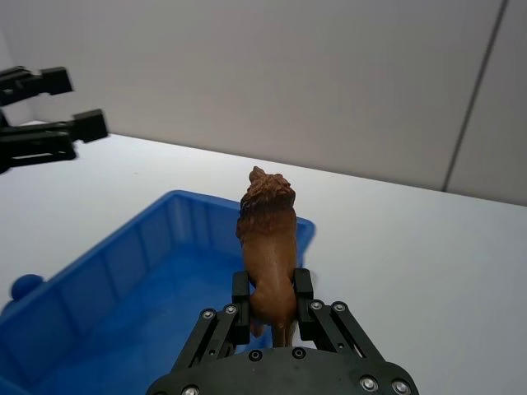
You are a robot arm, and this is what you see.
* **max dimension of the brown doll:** 7.5 cm
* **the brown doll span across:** 2.7 cm
